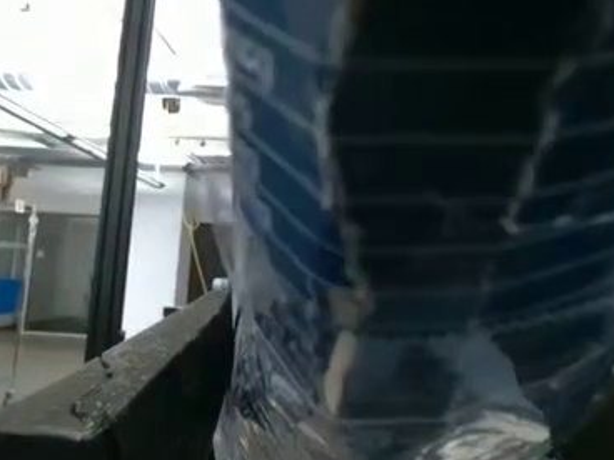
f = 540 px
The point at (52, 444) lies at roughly five centimetres from the camera.
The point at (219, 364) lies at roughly nine centimetres from the camera.
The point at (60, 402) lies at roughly six centimetres from the camera.
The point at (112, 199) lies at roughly seventy centimetres from the camera.
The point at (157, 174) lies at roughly four hundred twenty-five centimetres from the camera.
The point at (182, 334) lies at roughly eight centimetres from the camera.
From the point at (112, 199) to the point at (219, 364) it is sixty-five centimetres.
